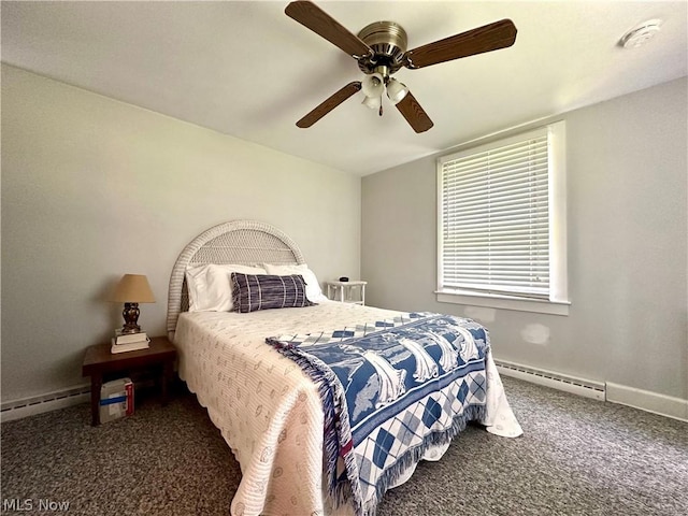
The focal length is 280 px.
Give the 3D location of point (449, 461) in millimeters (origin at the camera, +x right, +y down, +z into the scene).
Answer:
(587, 1129, 1546)

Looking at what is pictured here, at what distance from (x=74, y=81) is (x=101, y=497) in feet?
9.10

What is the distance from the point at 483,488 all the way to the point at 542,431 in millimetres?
781

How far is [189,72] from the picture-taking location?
79.1 inches

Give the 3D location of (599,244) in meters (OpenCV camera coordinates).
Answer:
(2.12, -0.11, 2.32)

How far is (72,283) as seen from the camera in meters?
2.19

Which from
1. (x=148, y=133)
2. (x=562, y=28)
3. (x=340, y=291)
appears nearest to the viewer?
(x=562, y=28)

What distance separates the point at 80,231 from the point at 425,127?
9.29 ft

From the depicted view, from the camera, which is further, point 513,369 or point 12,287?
point 513,369

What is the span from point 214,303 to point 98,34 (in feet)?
6.47

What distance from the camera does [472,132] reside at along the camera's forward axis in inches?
114

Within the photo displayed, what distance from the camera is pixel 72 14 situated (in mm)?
1555

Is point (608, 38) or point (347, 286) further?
point (347, 286)

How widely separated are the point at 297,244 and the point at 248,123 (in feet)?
4.78

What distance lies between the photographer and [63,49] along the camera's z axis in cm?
182

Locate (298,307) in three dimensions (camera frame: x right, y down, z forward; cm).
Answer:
(-43, 47, 264)

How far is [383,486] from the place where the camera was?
1199mm

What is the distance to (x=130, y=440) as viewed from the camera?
1719 millimetres

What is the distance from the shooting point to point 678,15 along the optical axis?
1512mm

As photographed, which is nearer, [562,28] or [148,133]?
[562,28]

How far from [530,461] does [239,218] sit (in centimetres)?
310

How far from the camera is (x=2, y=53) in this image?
1.86 metres

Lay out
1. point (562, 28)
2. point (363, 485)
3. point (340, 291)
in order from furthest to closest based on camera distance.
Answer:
point (340, 291), point (562, 28), point (363, 485)
